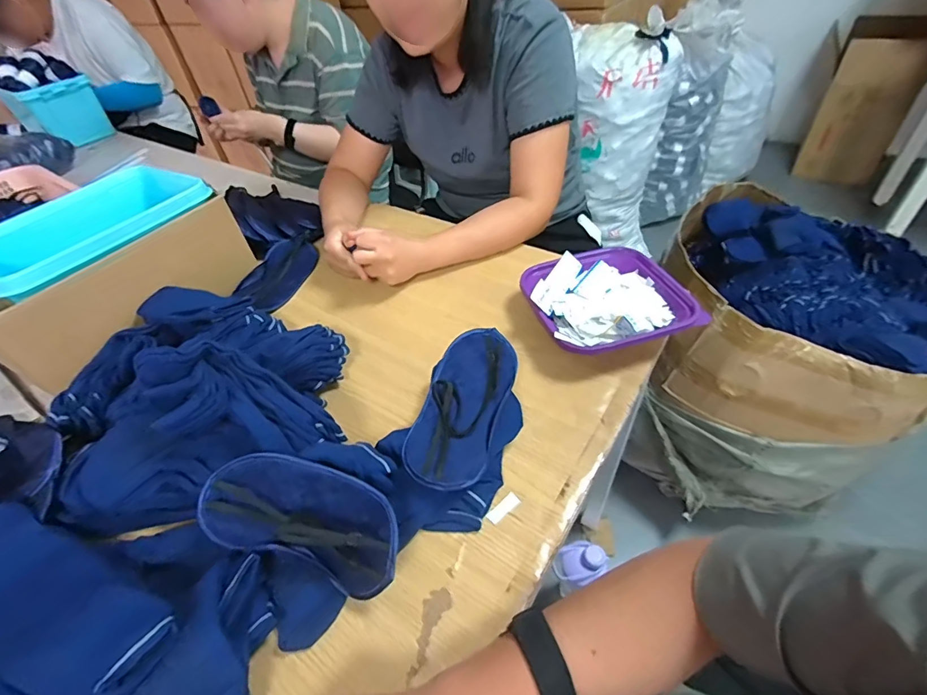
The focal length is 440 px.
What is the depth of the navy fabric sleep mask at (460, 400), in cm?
45.4
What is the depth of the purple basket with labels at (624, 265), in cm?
57.7
